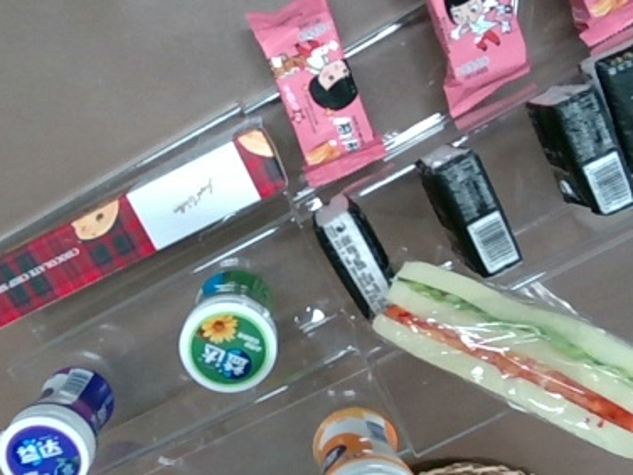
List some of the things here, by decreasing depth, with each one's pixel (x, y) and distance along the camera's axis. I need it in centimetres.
small black box: [342, 229]; 37.0 cm
white plastic lid: [244, 352]; 36.4 cm
small black box: [457, 184]; 36.3 cm

